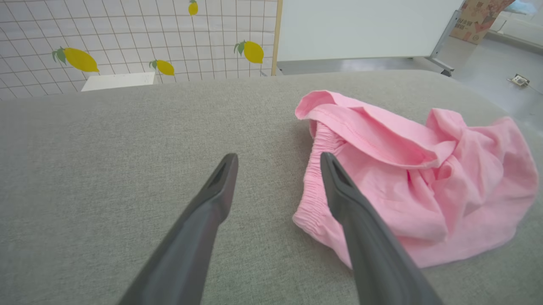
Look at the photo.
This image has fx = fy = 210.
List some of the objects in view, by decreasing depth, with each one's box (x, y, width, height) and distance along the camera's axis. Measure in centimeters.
brown cardboard box: [450, 0, 64, 44]; 176.5 cm
whiteboard: [277, 0, 187, 61]; 94.4 cm
pink cloth garment: [293, 91, 245, 176]; 16.0 cm

